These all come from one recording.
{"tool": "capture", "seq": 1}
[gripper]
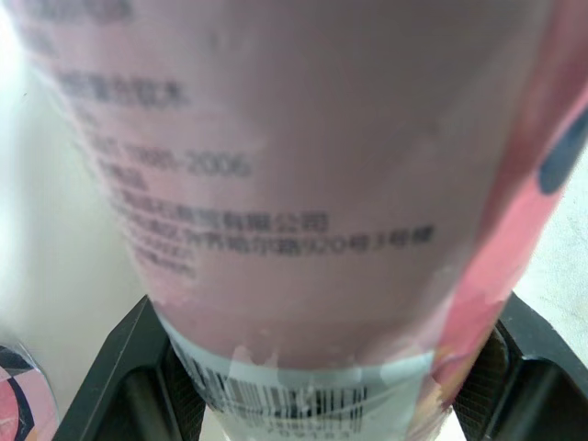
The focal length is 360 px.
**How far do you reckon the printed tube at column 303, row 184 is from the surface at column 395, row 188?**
0.011 m

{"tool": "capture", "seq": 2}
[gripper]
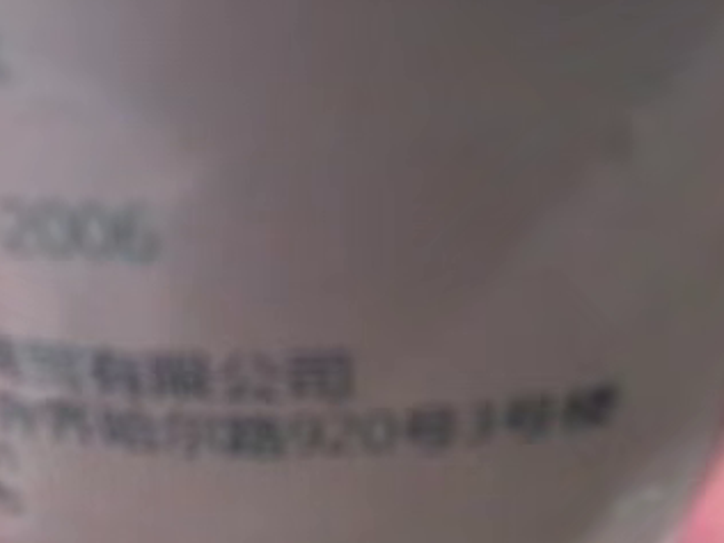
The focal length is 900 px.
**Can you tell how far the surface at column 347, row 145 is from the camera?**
0.040 m

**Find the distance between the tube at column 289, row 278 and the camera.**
0.041 m

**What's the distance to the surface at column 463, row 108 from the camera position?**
0.040 m

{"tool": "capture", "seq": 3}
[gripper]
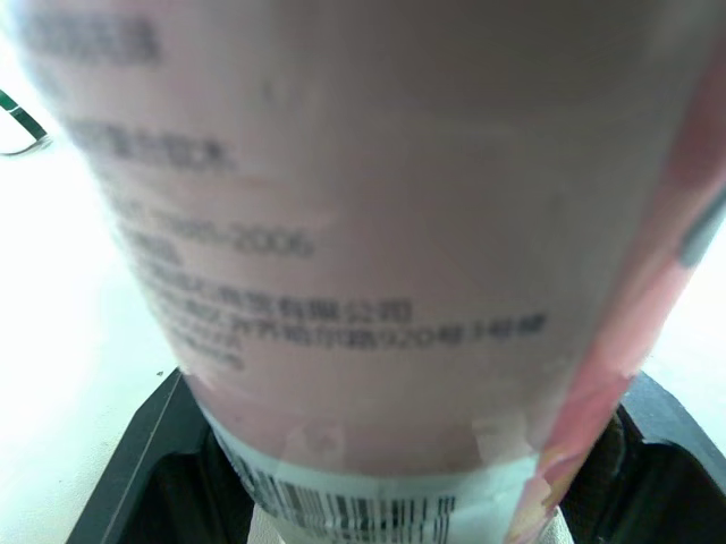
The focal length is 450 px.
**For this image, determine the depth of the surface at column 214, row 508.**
0.065 m

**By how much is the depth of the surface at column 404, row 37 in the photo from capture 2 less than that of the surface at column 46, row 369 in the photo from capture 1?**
0.091 m

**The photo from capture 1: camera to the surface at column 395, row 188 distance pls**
0.042 m

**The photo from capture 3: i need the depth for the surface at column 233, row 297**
0.049 m

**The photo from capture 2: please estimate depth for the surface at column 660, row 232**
0.045 m

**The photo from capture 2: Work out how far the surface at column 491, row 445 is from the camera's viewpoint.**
0.046 m

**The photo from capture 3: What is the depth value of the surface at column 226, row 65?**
0.037 m

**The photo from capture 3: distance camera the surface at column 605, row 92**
0.038 m

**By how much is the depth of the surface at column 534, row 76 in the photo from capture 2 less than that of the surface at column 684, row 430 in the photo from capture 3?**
0.020 m

